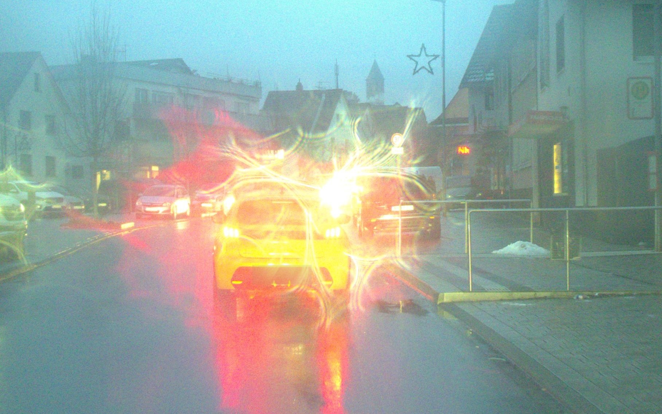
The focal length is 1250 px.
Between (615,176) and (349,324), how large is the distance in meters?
15.2

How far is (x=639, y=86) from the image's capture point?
22954 mm

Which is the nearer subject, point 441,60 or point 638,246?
point 638,246

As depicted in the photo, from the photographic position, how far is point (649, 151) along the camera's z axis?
27771mm

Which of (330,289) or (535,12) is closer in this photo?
(330,289)

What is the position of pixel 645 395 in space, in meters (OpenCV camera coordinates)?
(2.22, 1.32, 8.82)

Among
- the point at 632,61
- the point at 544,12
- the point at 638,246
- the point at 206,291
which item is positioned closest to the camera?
the point at 206,291

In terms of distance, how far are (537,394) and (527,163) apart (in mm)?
39327

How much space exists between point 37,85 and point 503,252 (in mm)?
58253

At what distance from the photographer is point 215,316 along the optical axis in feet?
47.7

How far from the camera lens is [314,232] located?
1477 centimetres

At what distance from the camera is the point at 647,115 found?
2298 cm

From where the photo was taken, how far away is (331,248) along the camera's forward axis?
48.6ft

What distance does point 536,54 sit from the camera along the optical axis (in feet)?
144

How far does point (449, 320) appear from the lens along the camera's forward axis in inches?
612

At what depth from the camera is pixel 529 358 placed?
10919mm

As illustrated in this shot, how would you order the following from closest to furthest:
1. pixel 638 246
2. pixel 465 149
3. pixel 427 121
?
pixel 638 246, pixel 427 121, pixel 465 149

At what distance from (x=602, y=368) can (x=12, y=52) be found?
2891 inches

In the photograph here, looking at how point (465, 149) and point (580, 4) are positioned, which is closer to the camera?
point (580, 4)

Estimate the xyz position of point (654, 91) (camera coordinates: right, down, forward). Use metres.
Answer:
(5.94, -2.11, 22.95)

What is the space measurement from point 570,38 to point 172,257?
755 inches

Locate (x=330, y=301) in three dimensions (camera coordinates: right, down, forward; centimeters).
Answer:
(-1, 110, 1472)

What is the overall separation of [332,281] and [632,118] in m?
15.6
